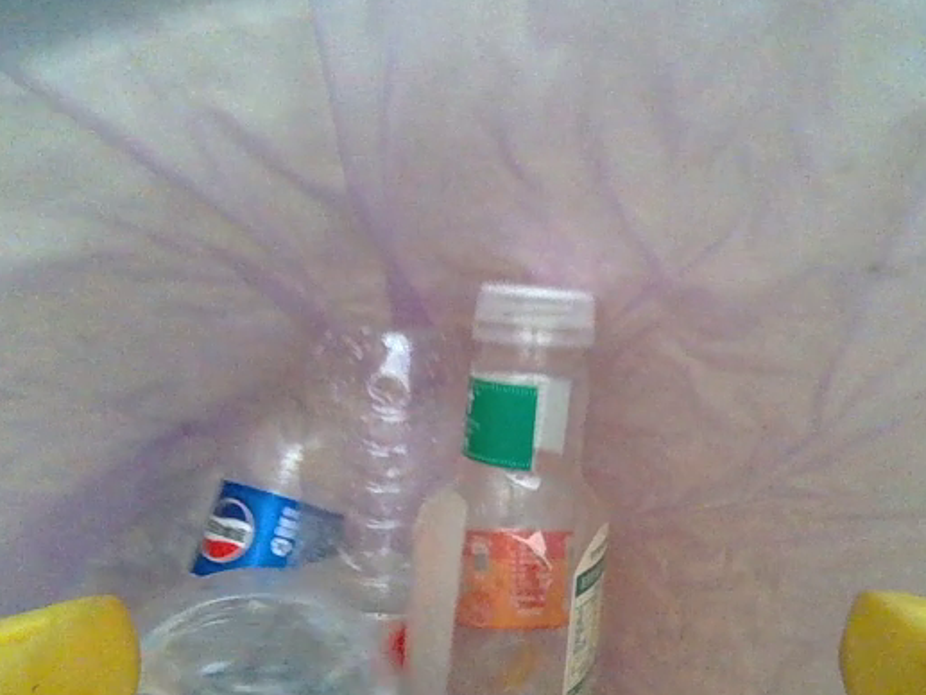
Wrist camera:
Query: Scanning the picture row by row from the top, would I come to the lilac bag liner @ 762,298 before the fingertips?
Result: Yes.
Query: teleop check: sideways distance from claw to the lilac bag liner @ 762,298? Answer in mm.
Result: Right by 70 millimeters.
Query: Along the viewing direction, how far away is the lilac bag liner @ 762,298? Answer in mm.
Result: ~177 millimeters.
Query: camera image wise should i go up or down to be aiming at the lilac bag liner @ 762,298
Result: Up.
